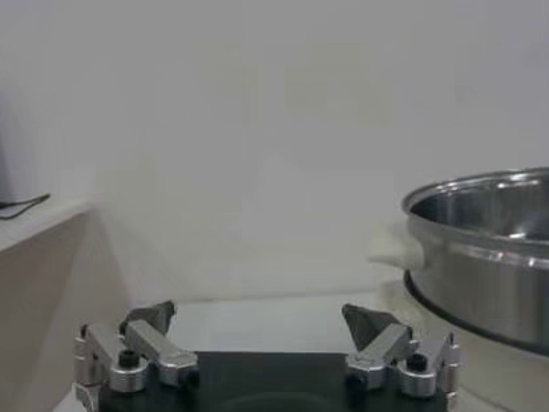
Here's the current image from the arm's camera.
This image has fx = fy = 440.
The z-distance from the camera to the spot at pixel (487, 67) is 0.682 meters.
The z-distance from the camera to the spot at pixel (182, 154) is 0.747 meters.
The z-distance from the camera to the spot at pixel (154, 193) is 0.762 meters.
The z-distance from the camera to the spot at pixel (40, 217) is 0.636 meters.
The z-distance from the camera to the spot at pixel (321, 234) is 0.746 meters.
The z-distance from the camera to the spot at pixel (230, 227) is 0.759 meters.
